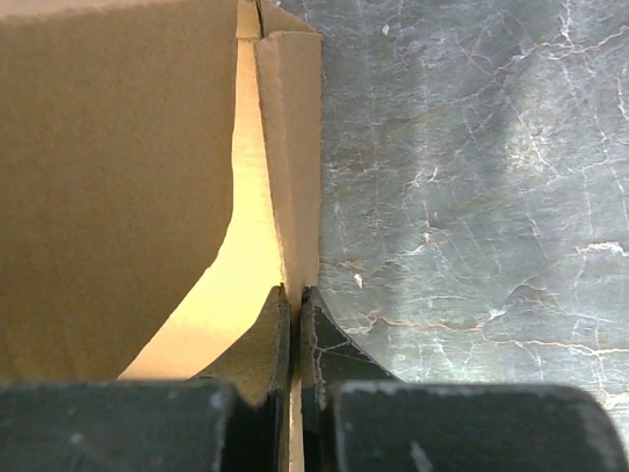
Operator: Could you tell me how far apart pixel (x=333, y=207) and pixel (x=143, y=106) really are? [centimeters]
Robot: 9.8cm
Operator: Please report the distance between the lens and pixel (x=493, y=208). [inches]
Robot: 6.2in
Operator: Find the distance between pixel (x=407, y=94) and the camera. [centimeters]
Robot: 15.3cm
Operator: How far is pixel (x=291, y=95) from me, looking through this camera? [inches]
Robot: 4.7in
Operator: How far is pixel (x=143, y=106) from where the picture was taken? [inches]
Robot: 3.5in
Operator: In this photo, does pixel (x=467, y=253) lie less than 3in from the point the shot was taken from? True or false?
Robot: False
